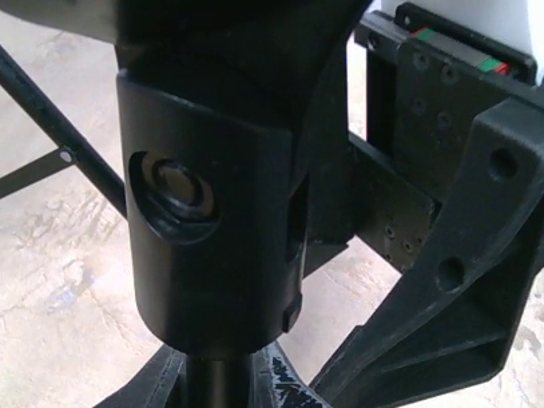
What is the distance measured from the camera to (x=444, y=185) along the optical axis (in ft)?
0.59

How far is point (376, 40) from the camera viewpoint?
0.18 m

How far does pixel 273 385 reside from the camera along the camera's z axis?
0.10 m

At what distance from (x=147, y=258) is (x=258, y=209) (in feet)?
0.06

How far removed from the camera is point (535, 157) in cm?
13.3

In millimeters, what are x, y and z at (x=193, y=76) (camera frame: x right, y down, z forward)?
(-9, -15, 69)

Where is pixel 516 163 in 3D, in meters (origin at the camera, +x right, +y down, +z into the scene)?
(0.059, -0.009, 0.141)

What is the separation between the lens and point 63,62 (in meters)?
0.56

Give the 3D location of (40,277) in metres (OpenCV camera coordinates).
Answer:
(-0.156, 0.050, 0.378)

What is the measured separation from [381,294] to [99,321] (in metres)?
0.19

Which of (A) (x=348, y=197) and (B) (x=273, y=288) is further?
(A) (x=348, y=197)

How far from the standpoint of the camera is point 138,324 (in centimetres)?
36.1

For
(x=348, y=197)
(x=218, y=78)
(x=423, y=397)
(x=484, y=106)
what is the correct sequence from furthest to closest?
(x=348, y=197) > (x=423, y=397) > (x=484, y=106) > (x=218, y=78)

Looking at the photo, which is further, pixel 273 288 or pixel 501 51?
pixel 501 51

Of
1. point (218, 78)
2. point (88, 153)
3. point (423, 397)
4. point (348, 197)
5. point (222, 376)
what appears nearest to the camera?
point (218, 78)

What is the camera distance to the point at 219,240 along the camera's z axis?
0.256 ft

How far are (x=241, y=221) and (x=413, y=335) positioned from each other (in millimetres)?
120

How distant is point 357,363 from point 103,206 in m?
0.31

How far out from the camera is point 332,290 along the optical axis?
396 millimetres

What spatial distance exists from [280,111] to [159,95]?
0.01m

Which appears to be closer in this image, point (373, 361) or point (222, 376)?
point (222, 376)

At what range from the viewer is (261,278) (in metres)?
0.08

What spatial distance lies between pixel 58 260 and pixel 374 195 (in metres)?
0.26
